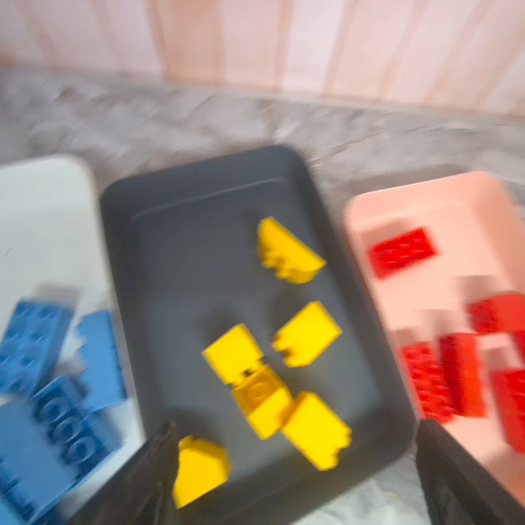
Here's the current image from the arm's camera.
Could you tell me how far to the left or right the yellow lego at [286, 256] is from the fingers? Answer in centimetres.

left: 0.6

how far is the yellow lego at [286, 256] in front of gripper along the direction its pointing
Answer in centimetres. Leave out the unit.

17.2

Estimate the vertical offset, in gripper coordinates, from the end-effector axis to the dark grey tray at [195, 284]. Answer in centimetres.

down: 4.6

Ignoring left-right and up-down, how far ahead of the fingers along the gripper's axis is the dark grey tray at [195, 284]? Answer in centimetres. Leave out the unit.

17.5

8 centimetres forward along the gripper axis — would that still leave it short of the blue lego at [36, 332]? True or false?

True.

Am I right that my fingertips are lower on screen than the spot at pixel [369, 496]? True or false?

False.

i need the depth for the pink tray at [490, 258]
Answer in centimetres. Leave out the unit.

33.2

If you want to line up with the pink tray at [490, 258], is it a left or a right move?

right

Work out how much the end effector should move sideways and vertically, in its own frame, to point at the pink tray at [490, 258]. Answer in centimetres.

right: 22.0; down: 5.2

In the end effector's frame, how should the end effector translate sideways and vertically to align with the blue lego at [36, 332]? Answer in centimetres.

left: 19.1; down: 5.0

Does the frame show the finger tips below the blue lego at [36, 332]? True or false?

True.

